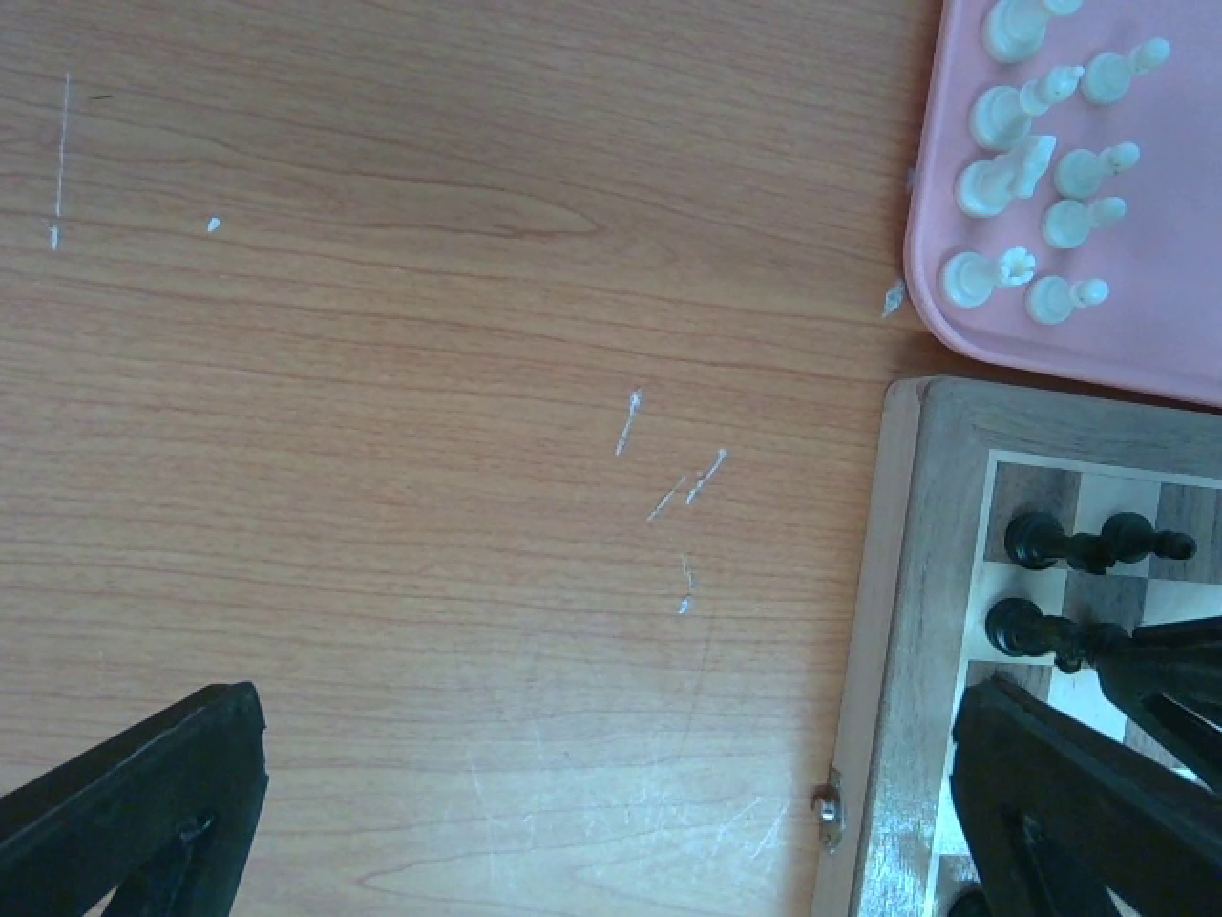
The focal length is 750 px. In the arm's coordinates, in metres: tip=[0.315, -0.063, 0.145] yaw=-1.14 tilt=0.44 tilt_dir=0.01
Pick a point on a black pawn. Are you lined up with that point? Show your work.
Black pawn: at (1037, 543)
Going straight down, the gripper lands at: (523, 562)
Gap right in the picture: about 0.149 m
Gap up in the picture: about 0.006 m
Picture right, in the arm's axes = (cos(yaw), sin(yaw)) = (cos(-1.14), sin(-1.14)) = (0.418, -0.909)
Picture up, in the arm's axes = (-sin(yaw), cos(yaw)) = (0.909, 0.418)
Move = gap right * picture right + gap up * picture up = 0.149 * (0.418, -0.909) + 0.006 * (0.909, 0.418) = (0.068, -0.133) m
Target = tip + move = (0.315, -0.063) + (0.068, -0.133) = (0.383, -0.196) m
Distance to move = sqrt(0.068^2 + (-0.133)^2) = 0.149 m
Lined up (within 0.02 m)? 0.149 >= 0.02, so no
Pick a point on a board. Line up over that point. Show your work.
Board: at (974, 453)
Going straight down, the gripper lands at: (523, 562)
Gap right in the picture: about 0.133 m
Gap up in the picture: about 0.033 m
Picture right, in the arm's axes = (cos(yaw), sin(yaw)) = (cos(-1.14), sin(-1.14)) = (0.418, -0.909)
Picture up, in the arm's axes = (-sin(yaw), cos(yaw)) = (0.909, 0.418)
Move = gap right * picture right + gap up * picture up = 0.133 * (0.418, -0.909) + 0.033 * (0.909, 0.418) = (0.086, -0.107) m
Target = tip + move = (0.315, -0.063) + (0.086, -0.107) = (0.401, -0.170) m
Distance to move = sqrt(0.086^2 + (-0.107)^2) = 0.137 m
Lined up already (within 0.02 m)? 0.137 >= 0.02, so no
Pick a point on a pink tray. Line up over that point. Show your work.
Pink tray: at (1152, 339)
Going straight down, the gripper lands at: (523, 562)
Gap right in the picture: about 0.216 m
Gap up in the picture: about 0.072 m
Picture right, in the arm's axes = (cos(yaw), sin(yaw)) = (cos(-1.14), sin(-1.14)) = (0.418, -0.909)
Picture up, in the arm's axes = (-sin(yaw), cos(yaw)) = (0.909, 0.418)
Move = gap right * picture right + gap up * picture up = 0.216 * (0.418, -0.909) + 0.072 * (0.909, 0.418) = (0.156, -0.166) m
Target = tip + move = (0.315, -0.063) + (0.156, -0.166) = (0.471, -0.229) m
Distance to move = sqrt(0.156^2 + (-0.166)^2) = 0.228 m
Lined up already (within 0.02 m)? 0.228 >= 0.02, so no
